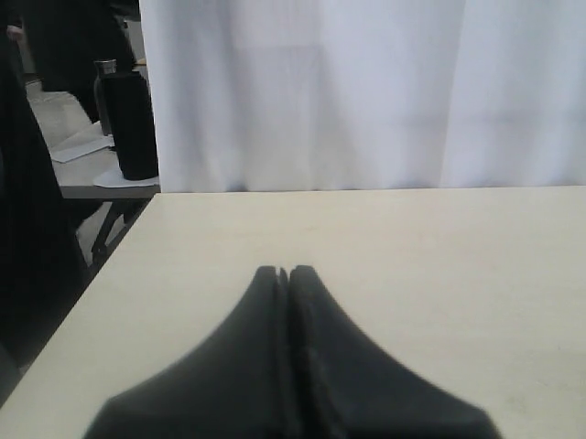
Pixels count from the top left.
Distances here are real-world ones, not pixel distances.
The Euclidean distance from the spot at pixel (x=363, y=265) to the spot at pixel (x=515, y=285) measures 15.5 cm.
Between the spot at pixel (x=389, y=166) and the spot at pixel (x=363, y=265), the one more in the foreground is the spot at pixel (x=363, y=265).
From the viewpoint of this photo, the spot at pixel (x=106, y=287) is 48.8 cm away.
